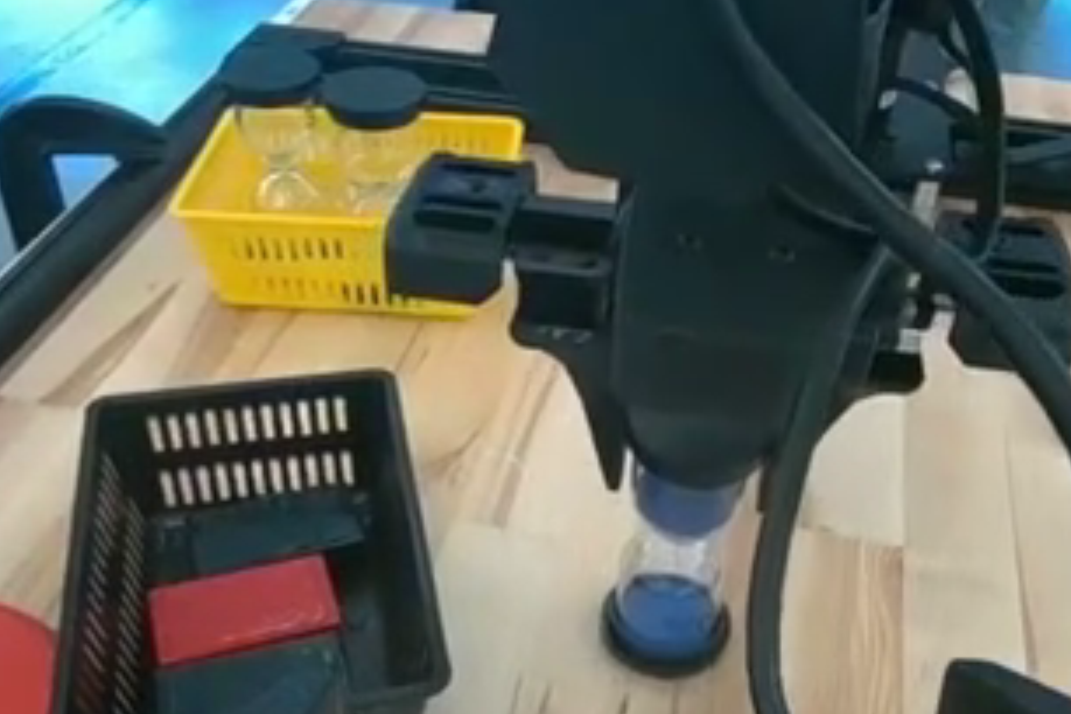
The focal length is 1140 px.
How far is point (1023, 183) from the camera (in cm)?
63.8
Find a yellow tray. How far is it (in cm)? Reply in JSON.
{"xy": [299, 260], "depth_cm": 53.0}
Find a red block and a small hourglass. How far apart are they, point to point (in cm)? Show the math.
Red block: pixel (257, 607), depth ≈ 39.3 cm
Small hourglass: pixel (376, 96), depth ≈ 50.4 cm
Offset in the image plane ≈ 22.0 cm
Depth offset = 50.4 - 39.3 = 11.1 cm
Straight-line distance = √(offset in the image plane² + depth offset²) = √(22.0² + 11.1²) = 24.6 cm
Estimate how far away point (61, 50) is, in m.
2.815
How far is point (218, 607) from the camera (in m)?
0.392
